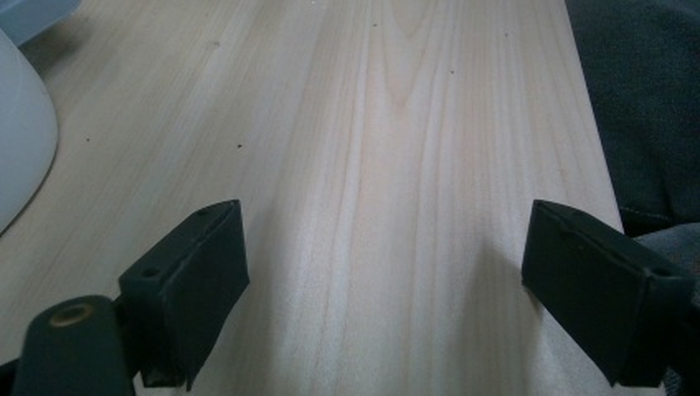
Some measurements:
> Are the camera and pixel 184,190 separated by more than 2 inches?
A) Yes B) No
A)
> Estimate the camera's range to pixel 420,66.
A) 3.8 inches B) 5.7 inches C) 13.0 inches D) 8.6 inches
B)
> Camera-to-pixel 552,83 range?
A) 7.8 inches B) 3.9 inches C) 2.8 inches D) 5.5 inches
D)
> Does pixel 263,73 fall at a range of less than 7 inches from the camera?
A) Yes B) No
A)
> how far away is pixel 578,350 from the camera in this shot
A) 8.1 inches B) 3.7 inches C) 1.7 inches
B)
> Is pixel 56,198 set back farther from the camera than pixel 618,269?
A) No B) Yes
B)
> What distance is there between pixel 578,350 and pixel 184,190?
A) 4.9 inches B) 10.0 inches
A)
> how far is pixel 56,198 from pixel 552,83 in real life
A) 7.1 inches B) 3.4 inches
A)
